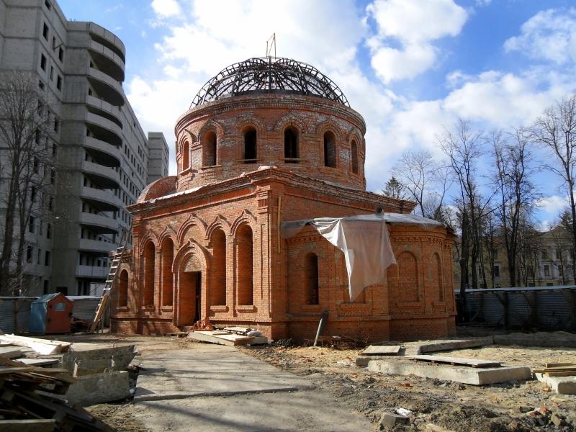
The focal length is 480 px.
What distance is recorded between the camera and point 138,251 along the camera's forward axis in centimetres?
2188

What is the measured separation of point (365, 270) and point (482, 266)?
78.4 feet

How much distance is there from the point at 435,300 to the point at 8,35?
33.1 meters

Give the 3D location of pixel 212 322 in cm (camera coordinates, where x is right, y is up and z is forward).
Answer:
(-275, -385, 1748)

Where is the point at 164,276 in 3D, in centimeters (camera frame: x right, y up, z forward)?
(-523, -258, 2045)

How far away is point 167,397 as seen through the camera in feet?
24.7

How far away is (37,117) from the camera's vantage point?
99.6 feet

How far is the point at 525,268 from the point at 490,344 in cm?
3040

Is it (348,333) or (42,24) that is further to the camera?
(42,24)

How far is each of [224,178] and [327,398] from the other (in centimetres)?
1276

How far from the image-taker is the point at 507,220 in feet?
99.6

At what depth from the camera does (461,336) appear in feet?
56.2

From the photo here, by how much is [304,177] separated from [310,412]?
1089 cm

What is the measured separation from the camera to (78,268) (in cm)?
3703

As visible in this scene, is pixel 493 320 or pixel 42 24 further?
pixel 42 24

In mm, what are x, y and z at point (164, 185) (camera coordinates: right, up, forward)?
(-5710, 1415, 22312)

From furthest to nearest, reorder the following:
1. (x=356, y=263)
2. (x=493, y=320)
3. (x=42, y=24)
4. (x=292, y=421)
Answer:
(x=42, y=24), (x=493, y=320), (x=356, y=263), (x=292, y=421)

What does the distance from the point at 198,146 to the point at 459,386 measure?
1490 cm

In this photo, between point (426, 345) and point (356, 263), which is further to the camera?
point (356, 263)

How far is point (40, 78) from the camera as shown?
3384 centimetres

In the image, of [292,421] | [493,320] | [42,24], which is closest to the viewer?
[292,421]

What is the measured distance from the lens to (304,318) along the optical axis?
15305 mm

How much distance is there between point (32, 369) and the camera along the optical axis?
5875mm
